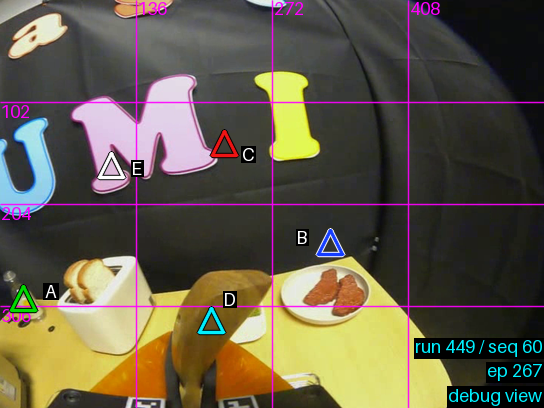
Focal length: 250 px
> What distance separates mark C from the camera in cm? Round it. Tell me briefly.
Roughly 64 centimeters.
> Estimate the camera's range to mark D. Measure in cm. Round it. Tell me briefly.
Its depth is about 7 centimeters.
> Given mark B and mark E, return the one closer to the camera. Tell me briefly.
It's mark E.
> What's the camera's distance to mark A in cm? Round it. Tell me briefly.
33 centimeters.
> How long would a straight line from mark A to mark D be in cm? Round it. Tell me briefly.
About 70 centimeters, straight-line.
